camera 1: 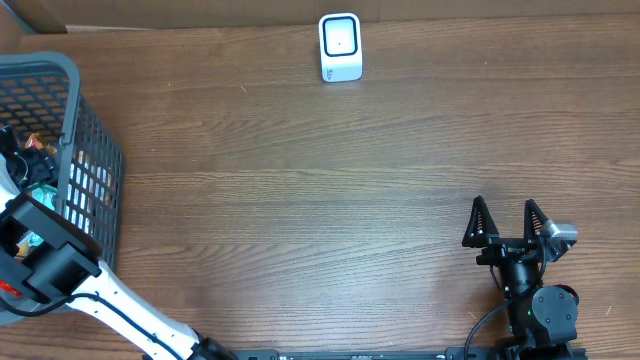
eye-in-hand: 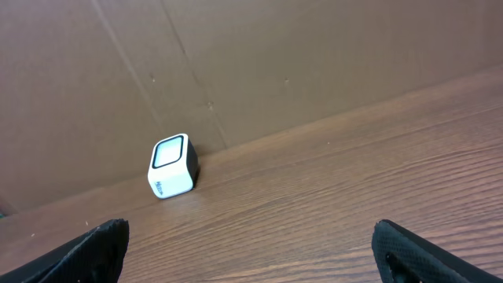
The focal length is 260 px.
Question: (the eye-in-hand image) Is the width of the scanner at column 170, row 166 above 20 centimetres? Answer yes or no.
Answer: No

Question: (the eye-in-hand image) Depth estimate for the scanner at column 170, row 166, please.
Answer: About 52.6 centimetres

